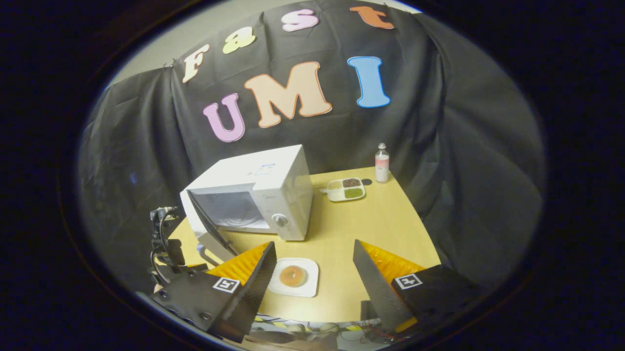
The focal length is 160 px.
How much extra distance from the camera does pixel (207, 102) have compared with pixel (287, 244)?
18.5 centimeters
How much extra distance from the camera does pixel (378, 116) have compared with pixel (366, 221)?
14.9 centimeters
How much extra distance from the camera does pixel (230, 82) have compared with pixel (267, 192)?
22.0 centimeters
